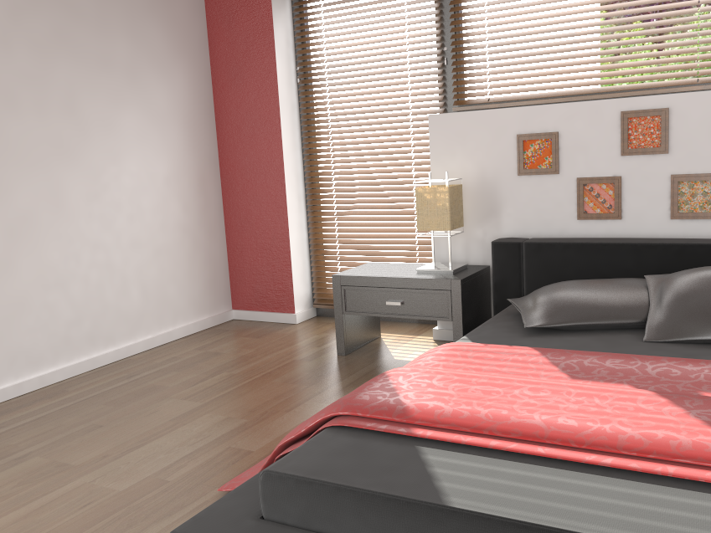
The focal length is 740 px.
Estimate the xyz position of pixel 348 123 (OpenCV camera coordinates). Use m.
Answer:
(-0.04, -0.85, 4.42)

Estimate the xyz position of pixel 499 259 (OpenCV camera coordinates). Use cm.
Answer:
(70, -3, 360)

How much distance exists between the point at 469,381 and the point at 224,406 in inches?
53.6

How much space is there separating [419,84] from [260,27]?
103cm

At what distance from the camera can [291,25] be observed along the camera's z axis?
4507 millimetres

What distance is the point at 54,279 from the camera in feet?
12.0

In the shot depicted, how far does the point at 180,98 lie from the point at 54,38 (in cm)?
90

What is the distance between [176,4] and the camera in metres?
4.35

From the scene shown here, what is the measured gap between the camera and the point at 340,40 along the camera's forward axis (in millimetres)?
4342

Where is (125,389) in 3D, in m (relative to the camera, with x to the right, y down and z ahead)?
(-1.09, 0.58, 3.48)

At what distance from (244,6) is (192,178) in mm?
1071

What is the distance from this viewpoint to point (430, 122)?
386cm

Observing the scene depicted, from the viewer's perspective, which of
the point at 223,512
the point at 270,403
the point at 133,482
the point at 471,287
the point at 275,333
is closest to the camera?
the point at 223,512

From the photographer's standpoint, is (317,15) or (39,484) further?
(317,15)

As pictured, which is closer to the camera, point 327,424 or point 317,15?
point 327,424

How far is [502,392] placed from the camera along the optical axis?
81.3 inches

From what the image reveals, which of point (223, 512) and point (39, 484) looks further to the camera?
point (39, 484)

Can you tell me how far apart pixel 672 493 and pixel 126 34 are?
3569 millimetres

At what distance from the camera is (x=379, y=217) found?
14.5ft

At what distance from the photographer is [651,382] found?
2.14 metres

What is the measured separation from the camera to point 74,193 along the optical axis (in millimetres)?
3749

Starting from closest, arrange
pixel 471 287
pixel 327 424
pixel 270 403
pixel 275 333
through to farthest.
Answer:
pixel 327 424 → pixel 270 403 → pixel 471 287 → pixel 275 333

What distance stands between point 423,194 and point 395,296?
20.3 inches
